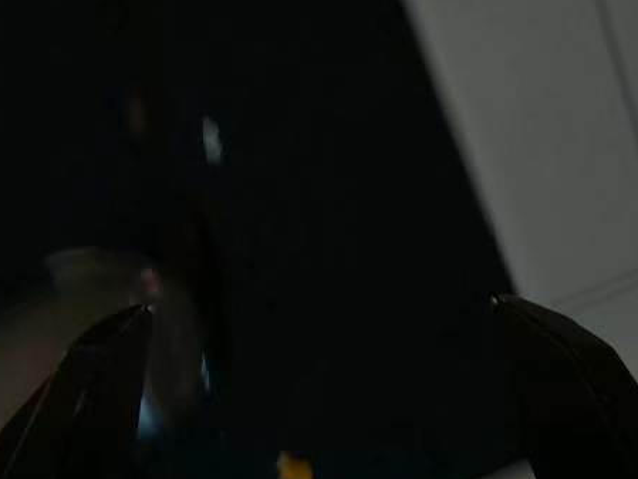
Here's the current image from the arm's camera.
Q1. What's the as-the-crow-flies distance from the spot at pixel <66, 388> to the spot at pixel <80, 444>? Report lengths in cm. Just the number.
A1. 0.8

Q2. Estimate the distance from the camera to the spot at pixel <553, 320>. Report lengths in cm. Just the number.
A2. 9.4

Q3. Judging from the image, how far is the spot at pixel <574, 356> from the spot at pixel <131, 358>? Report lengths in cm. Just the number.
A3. 6.9

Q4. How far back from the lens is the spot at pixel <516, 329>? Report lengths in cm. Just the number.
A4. 10.1

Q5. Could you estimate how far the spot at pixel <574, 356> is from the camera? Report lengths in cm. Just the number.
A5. 8.4

